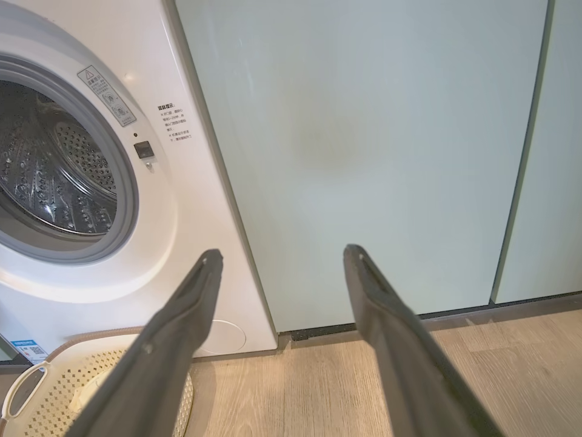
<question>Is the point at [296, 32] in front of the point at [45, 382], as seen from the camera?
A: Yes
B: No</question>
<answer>A</answer>
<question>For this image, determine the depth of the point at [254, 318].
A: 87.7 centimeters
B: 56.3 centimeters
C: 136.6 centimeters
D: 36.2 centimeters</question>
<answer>B</answer>
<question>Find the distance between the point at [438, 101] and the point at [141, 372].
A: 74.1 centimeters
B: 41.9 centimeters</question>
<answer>B</answer>
